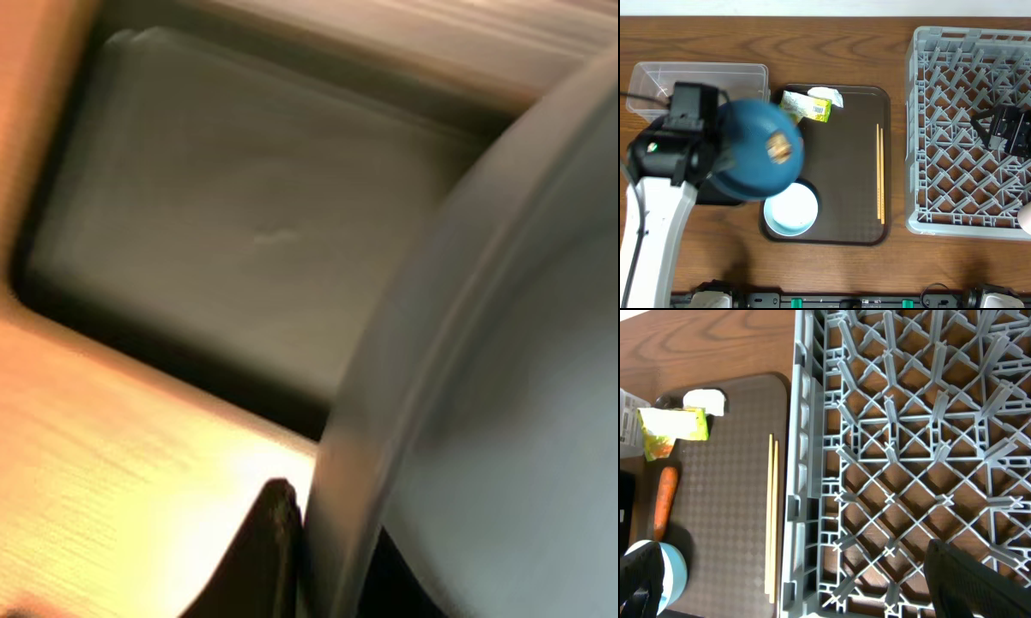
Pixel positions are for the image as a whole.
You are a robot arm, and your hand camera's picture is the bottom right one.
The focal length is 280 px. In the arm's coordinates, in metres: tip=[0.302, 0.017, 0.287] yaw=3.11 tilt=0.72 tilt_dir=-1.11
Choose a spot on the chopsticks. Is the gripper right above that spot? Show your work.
Chopsticks: pixel (769, 515)
Going straight down, the gripper lands at: (883, 530)
Gap right in the image ≈ -0.166 m
Gap up in the image ≈ 0.018 m
Image right, in the arm's axes = (cos(yaw), sin(yaw)) = (cos(3.11), sin(3.11)) = (-1.000, 0.032)
Image up, in the arm's axes = (-sin(yaw), cos(yaw)) = (-0.032, -1.000)
Move = gap right × image right + gap up × image up = -0.166 × (-1.000, 0.032) + 0.018 × (-0.032, -1.000) = (0.165, -0.023) m
New position = tip + move = (0.302, 0.017) + (0.165, -0.023) = (0.467, -0.006) m
Length of the move = √(0.165² + (-0.023)²) = 0.167 m
Lined up (within 0.02 m)? 0.167 ≥ 0.02, so no
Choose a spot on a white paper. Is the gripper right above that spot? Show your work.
White paper: pixel (703, 400)
Going straight down, the gripper lands at: (883, 530)
Gap right in the image ≈ -0.289 m
Gap up in the image ≈ 0.215 m
Image right, in the arm's axes = (cos(yaw), sin(yaw)) = (cos(3.11), sin(3.11)) = (-1.000, 0.032)
Image up, in the arm's axes = (-sin(yaw), cos(yaw)) = (-0.032, -1.000)
Move = gap right × image right + gap up × image up = -0.289 × (-1.000, 0.032) + 0.215 × (-0.032, -1.000) = (0.282, -0.224) m
New position = tip + move = (0.302, 0.017) + (0.282, -0.224) = (0.584, -0.207) m
Length of the move = √(0.282² + (-0.224)²) = 0.360 m
Lined up (within 0.02 m)? 0.360 ≥ 0.02, so no
